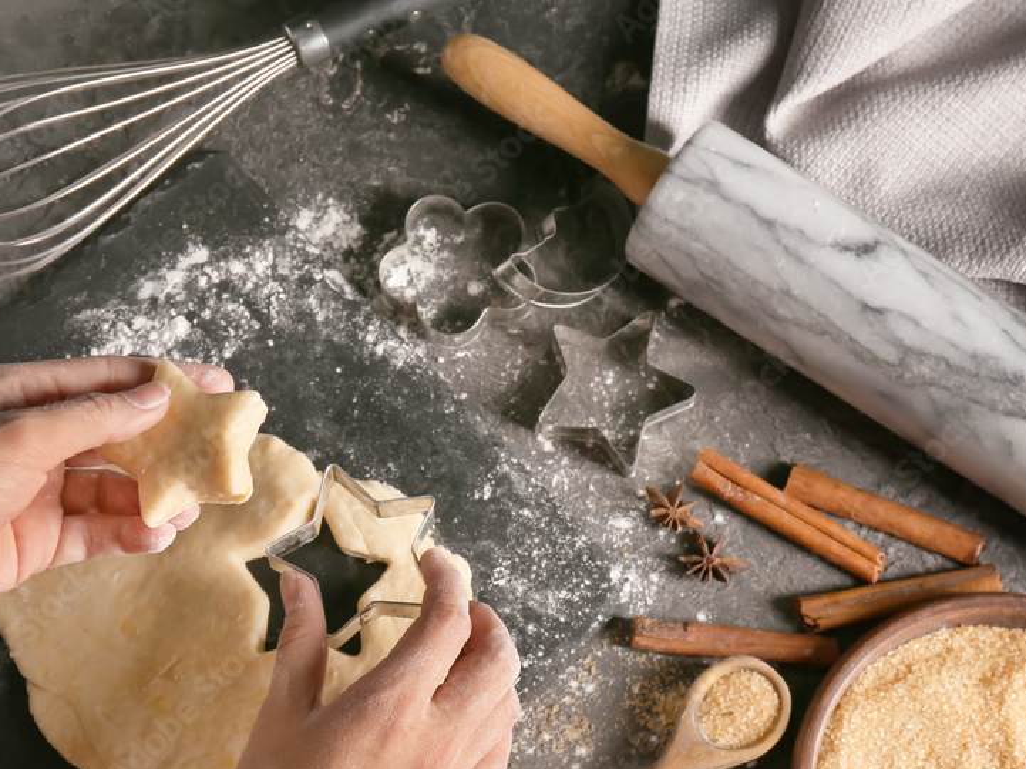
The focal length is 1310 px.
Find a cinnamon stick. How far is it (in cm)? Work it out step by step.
Pixel: (891, 597)
Edge pixels: (799, 615), (999, 574)
Size in the image = sqrt((999 - 799)^2 + (615 - 574)^2) = 204 px
Actual size: about 8.1 cm
Distance from the camera = focal length * actual size / size in the image = 1310 * 8.1 / 204 = 52.0 cm
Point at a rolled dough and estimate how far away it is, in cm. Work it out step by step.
Pixel: (189, 637)
Edge pixels: (40, 726), (399, 496)
Size in the image = sqrt((399 - 40)^2 + (726 - 496)^2) = 426 px
Actual size: about 15.4 cm
Distance from the camera = focal length * actual size / size in the image = 1310 * 15.4 / 426 = 47.4 cm
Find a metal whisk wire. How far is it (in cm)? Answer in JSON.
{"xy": [14, 117], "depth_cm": 52.6}
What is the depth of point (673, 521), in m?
0.520
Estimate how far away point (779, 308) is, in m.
0.496
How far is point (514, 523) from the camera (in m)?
0.508
